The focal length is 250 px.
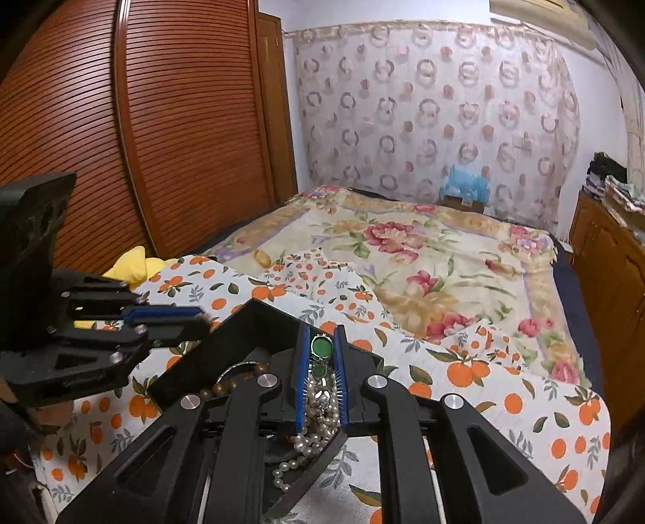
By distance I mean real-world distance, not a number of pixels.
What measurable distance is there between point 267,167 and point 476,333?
120.7 cm

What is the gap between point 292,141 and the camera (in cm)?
201.4

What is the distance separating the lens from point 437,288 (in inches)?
27.09

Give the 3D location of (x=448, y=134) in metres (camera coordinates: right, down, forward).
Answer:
(0.923, -1.002, 1.435)

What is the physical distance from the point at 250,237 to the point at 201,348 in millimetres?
804

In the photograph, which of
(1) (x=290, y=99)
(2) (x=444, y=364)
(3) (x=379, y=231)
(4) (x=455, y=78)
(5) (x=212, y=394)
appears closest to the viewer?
(5) (x=212, y=394)

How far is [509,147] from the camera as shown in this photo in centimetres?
121.0

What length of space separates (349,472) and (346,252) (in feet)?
2.62

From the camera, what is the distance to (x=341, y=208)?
4.066ft

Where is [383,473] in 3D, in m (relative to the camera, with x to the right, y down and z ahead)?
(0.016, 0.052, 0.047)

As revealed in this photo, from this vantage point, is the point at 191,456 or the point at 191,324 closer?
the point at 191,456

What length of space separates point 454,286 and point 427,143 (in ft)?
4.53

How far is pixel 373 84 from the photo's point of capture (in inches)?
57.90

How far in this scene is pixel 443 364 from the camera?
7.71 inches

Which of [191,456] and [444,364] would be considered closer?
[191,456]

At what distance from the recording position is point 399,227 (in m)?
1.05

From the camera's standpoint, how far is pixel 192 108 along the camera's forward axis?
29.09 inches

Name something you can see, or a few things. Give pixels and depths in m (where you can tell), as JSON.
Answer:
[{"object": "wooden wardrobe", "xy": [120, 120]}, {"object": "box", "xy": [258, 322], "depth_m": 0.220}, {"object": "green-stone necklace", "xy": [321, 347]}]
